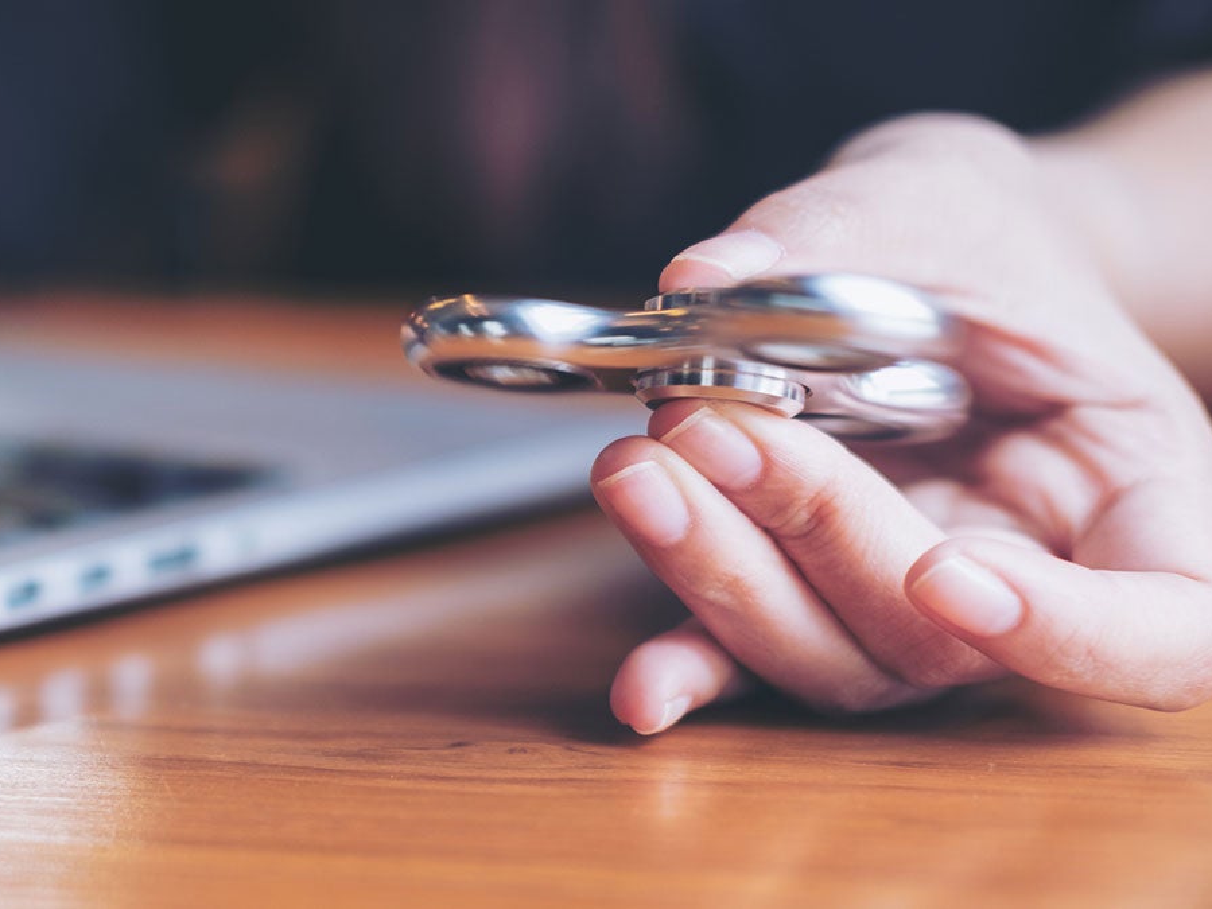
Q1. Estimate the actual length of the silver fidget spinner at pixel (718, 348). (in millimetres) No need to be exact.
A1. 86 mm

